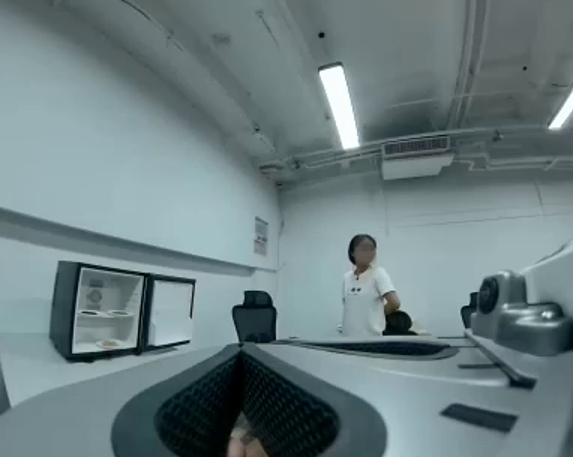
Input: What's the camera depth reading for the white shirt, in m?
Output: Approximately 1.62 metres
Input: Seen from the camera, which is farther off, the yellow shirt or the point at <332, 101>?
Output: Not in the image
